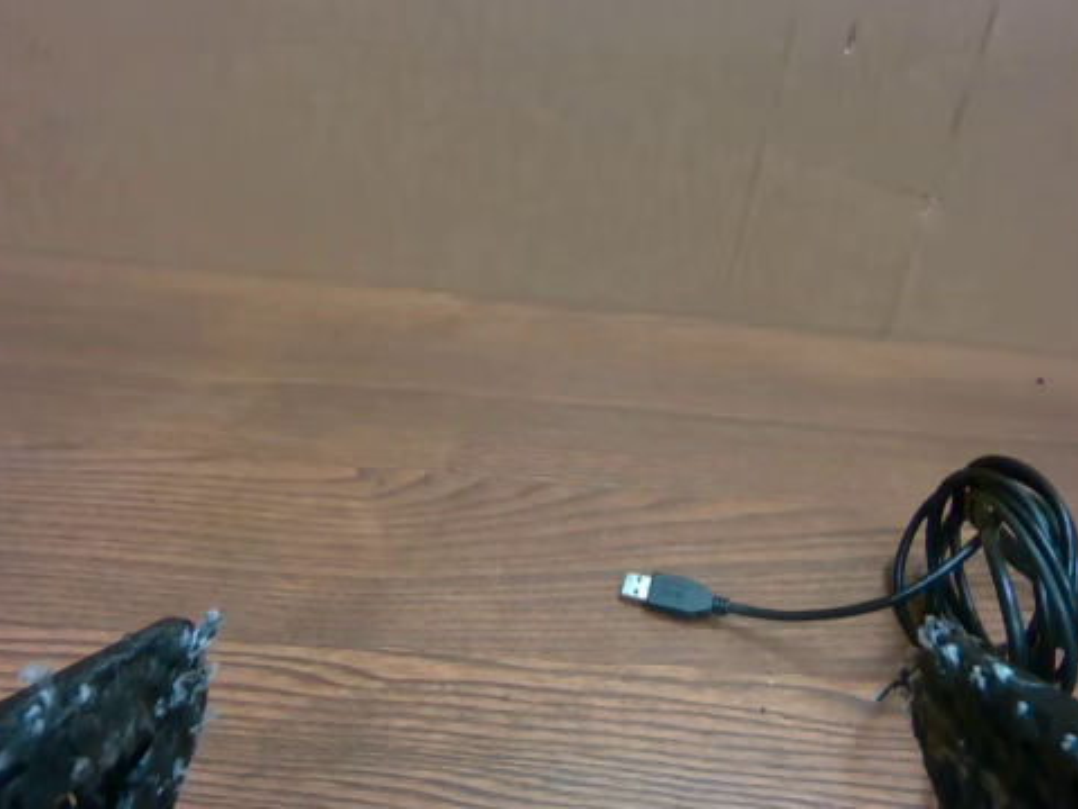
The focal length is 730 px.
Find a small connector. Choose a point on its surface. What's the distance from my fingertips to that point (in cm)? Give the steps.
Where the fingertips would meet: pixel (562, 665), depth ≈ 9.5 cm
Small connector: pixel (674, 596), depth ≈ 32.9 cm
Ahead = object depth - fingertip depth = 32.9 - 9.5 = 23.4 cm
Right of the fingertips ≈ 4.8 cm
Down from the fingertips ≈ 5.2 cm
Straight-line distance = √(ahead² + right² + down²) = √(23.4² + 4.8² + 5.2²) = 24.4 cm
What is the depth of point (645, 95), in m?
0.542
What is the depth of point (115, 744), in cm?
7.8
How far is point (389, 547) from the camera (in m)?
0.349
